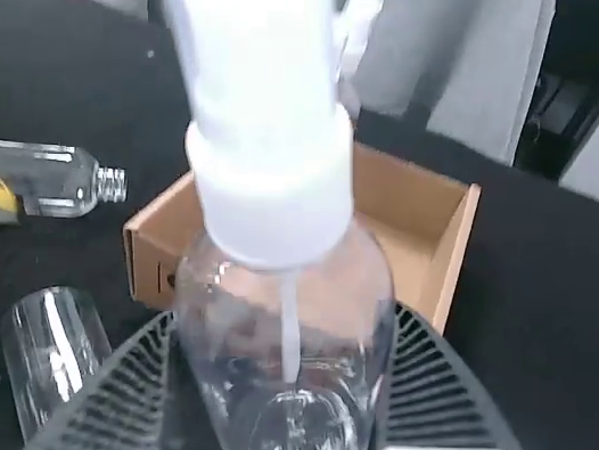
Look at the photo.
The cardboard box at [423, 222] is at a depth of 34.5 cm.
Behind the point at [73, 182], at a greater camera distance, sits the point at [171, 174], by 4.5 cm.
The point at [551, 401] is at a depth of 27.7 cm.
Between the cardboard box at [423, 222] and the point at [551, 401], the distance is 12.6 cm.
